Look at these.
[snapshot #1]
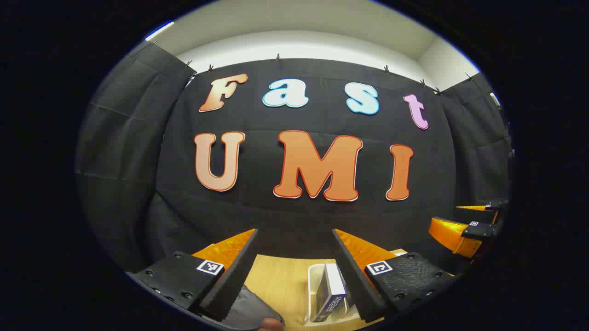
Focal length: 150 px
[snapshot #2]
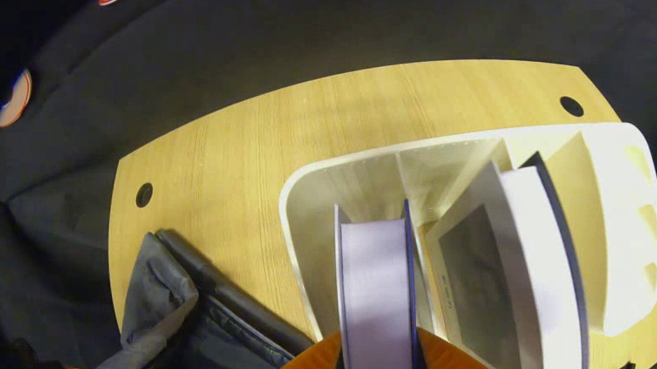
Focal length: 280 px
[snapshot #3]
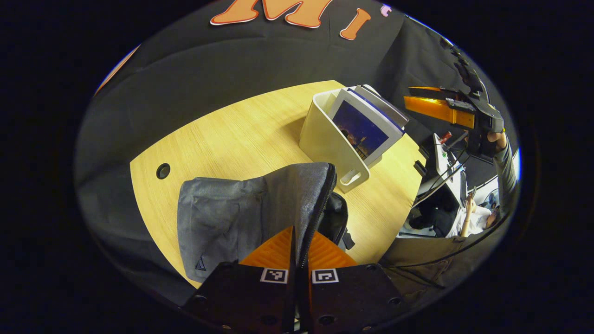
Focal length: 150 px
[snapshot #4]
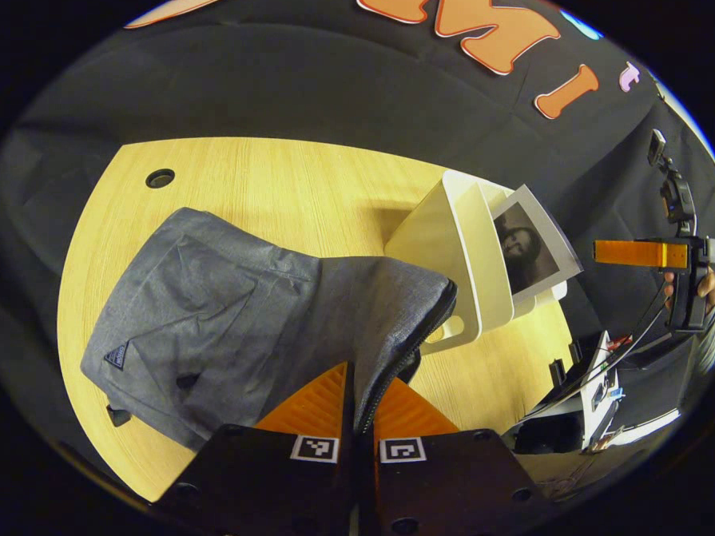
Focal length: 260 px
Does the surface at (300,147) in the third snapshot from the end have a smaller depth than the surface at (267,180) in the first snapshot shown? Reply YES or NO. YES
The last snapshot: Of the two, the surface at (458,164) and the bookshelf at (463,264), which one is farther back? the surface at (458,164)
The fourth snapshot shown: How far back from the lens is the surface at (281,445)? 60 mm
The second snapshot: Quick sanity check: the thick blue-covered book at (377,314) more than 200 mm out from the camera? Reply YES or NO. NO
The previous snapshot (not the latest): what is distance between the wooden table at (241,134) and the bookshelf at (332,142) 285 mm
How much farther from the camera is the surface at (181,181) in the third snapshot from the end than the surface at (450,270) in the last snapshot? 140 mm
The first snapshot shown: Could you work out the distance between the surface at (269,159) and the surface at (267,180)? 111 mm
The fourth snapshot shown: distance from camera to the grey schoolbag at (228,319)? 273 mm
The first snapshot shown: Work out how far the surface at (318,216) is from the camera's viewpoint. 655 mm
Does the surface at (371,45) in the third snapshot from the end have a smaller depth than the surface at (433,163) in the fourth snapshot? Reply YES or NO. YES
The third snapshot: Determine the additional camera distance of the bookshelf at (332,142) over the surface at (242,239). 62 mm
